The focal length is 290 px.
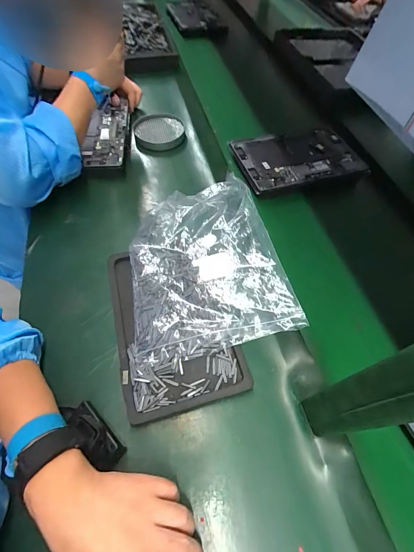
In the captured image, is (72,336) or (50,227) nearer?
(72,336)

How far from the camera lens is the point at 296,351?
1.320 ft

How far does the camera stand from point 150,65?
2.727 feet

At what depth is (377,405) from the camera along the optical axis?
0.22m

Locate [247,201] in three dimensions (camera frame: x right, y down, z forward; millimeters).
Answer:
(68, -124, 482)

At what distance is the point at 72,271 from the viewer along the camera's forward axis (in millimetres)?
463

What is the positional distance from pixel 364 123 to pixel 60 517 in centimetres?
117.8

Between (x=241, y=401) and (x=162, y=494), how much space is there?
135 mm

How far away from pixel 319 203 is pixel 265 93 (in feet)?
2.75

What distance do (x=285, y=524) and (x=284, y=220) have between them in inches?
19.06

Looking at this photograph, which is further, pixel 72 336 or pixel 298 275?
pixel 298 275

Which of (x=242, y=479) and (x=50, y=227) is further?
(x=50, y=227)

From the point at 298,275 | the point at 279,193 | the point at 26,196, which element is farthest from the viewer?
the point at 298,275

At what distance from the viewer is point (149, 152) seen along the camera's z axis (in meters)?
0.64

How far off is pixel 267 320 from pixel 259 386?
8.6 centimetres

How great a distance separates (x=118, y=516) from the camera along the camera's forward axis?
25.1 cm

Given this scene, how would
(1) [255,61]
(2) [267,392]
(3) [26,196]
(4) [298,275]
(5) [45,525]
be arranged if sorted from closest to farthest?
(5) [45,525]
(2) [267,392]
(3) [26,196]
(4) [298,275]
(1) [255,61]

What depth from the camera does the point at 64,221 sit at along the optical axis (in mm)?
504

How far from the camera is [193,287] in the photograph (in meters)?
0.42

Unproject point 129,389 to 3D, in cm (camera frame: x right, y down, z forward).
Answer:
(-9.4, 13.8, 35.1)

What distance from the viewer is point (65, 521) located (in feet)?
0.79

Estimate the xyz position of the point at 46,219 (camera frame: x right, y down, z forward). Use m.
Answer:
(-0.277, -0.097, 0.498)

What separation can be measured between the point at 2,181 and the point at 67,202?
0.318 feet
